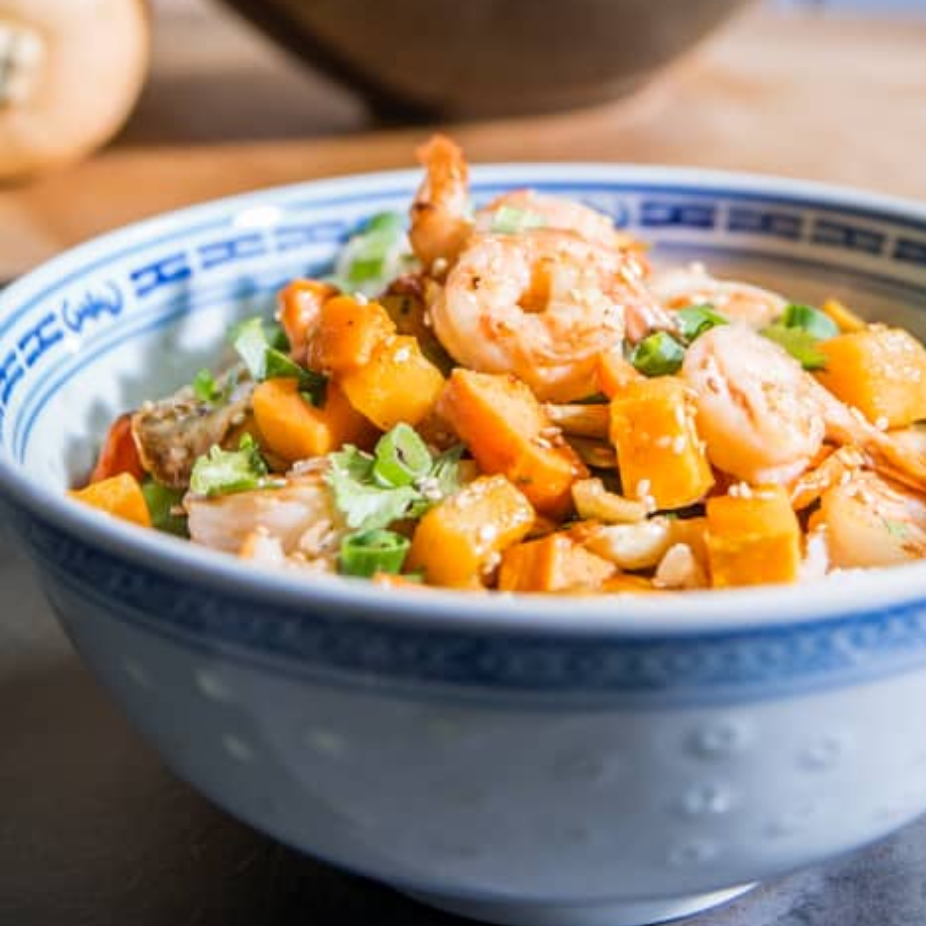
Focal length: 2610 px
I need the width of the butternut squash at pixel (512, 437). Use millimeters. Answer in a sentence. The true width of the butternut squash at pixel (512, 437) is 14 millimeters.
So how long's the butternut squash at pixel (512, 437)? Use millimeters. Answer in a sentence. The longest measurement of the butternut squash at pixel (512, 437) is around 30 millimeters.
Measure the straight-line distance from the stir fry dish at pixel (558, 423) to the butternut squash at pixel (512, 437). Use millimeters. Answer in a sentence. The direct distance between the stir fry dish at pixel (558, 423) and the butternut squash at pixel (512, 437) works out to 15 millimeters.
